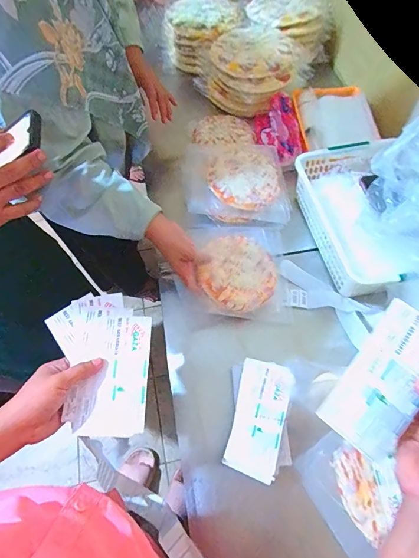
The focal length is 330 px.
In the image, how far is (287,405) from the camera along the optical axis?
50.1 centimetres

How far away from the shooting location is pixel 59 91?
504mm

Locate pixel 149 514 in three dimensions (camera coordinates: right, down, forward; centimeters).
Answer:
(-9.6, 37.6, 52.8)

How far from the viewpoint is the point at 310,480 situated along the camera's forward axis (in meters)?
0.503

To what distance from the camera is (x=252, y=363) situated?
1.741 feet

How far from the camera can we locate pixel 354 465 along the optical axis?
49.1cm

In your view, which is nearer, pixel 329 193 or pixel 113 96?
pixel 113 96

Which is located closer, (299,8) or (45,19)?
(45,19)

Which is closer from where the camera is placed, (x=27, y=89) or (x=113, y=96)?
(x=27, y=89)

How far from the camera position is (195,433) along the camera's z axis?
21.43 inches

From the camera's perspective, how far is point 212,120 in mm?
850

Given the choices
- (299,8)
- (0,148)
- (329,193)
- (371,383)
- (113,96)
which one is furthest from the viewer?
(299,8)

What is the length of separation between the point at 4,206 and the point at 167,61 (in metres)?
0.818

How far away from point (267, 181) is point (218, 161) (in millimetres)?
111

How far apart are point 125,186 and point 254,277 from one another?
0.278 meters

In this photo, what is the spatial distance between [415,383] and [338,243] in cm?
32.6

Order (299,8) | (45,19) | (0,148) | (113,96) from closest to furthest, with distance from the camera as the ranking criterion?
(0,148) → (45,19) → (113,96) → (299,8)

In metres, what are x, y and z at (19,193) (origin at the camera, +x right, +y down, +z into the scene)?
(-0.236, -0.106, 0.411)

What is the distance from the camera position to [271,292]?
1.969 feet

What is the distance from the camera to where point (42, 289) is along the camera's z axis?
70.6 cm

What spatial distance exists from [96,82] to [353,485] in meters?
0.776

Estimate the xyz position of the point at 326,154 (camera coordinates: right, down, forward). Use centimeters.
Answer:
(24.4, -26.0, 68.8)

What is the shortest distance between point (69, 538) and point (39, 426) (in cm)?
12.7
